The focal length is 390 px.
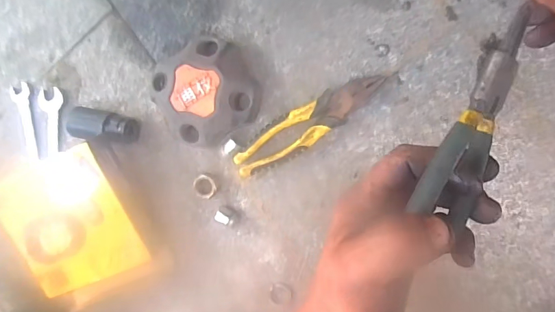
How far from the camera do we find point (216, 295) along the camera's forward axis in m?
0.509

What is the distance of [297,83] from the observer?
456 millimetres

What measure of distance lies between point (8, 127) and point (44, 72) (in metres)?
0.102

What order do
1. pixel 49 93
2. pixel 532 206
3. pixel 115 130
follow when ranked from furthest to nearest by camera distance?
pixel 49 93 → pixel 115 130 → pixel 532 206

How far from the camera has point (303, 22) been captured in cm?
44.9

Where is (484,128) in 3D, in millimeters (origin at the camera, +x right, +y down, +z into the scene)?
(117, -15, 212)

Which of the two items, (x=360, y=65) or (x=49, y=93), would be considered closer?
(x=360, y=65)

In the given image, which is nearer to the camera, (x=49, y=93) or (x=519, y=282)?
(x=519, y=282)

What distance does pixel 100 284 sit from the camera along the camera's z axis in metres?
0.554

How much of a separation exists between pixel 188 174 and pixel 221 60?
154 mm

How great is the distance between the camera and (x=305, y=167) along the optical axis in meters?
0.456

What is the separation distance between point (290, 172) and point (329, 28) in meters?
0.174

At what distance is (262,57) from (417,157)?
11.74 inches

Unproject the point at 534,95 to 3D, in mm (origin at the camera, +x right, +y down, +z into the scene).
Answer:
(278, -66, 401)

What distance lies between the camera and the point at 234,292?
0.498 meters

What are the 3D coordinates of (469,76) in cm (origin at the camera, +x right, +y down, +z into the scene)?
(21.0, -8.8, 41.2)

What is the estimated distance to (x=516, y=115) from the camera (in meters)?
0.412

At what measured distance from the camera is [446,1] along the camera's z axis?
1.354 feet

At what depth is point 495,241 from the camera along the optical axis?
42.7 centimetres

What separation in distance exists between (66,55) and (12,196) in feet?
0.627

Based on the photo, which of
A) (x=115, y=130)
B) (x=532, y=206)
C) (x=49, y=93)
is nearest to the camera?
(x=532, y=206)

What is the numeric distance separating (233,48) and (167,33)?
0.103m
